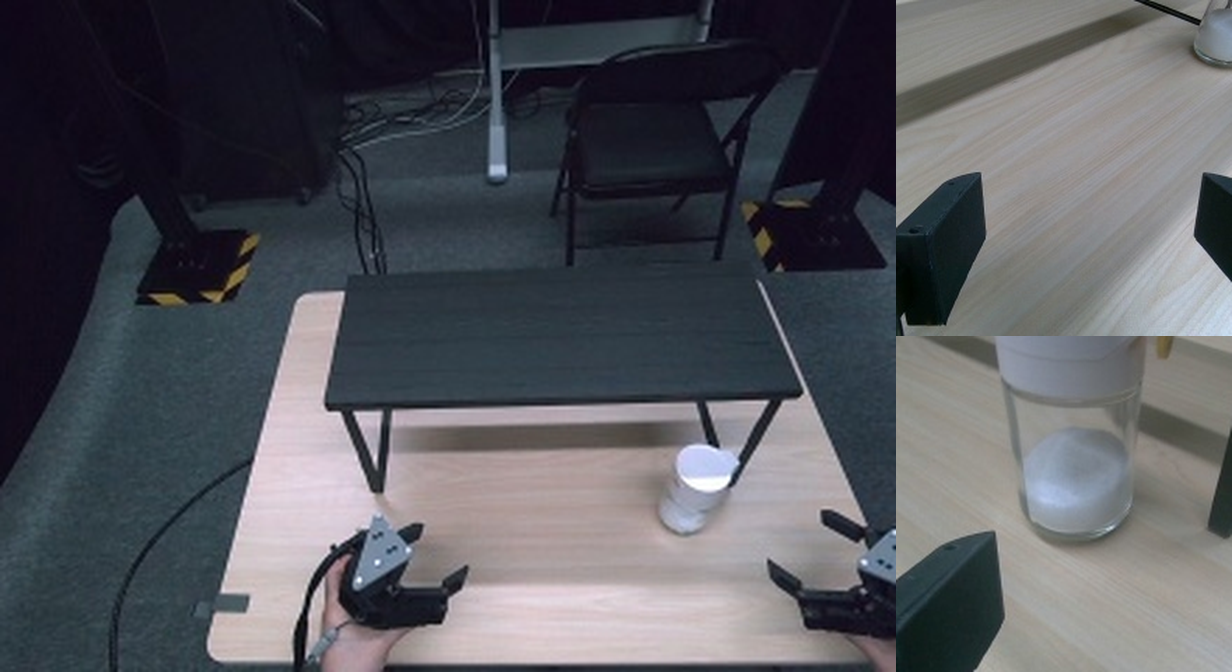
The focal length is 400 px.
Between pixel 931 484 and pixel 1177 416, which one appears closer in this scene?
pixel 931 484

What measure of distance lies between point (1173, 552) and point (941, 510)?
0.133 m

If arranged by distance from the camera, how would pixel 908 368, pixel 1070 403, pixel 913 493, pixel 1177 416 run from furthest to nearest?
pixel 908 368 → pixel 1177 416 → pixel 913 493 → pixel 1070 403

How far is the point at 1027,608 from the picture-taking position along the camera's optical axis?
18.6 cm

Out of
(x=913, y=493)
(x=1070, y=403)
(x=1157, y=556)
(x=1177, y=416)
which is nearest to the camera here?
(x=1070, y=403)

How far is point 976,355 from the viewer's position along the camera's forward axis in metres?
0.438

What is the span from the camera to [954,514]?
0.788 feet

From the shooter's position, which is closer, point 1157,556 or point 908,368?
point 1157,556

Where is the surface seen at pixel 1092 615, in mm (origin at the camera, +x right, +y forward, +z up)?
(13, 181, -51)

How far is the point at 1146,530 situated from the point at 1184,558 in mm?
28

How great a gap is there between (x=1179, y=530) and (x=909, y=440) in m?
0.198

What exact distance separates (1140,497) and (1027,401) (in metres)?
0.103

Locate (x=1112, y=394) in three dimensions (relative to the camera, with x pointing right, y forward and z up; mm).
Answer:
(20, 162, 44)

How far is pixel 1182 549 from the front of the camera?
0.688 feet

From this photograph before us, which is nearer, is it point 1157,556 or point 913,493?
point 1157,556

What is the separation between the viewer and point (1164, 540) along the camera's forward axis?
0.216 m

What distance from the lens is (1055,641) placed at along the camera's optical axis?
6.76 inches

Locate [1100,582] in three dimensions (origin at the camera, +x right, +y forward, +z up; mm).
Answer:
(18, 196, -38)

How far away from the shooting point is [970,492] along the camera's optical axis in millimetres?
256

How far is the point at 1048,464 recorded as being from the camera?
0.186 m

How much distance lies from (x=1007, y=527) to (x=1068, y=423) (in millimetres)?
81

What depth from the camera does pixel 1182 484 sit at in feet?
0.836
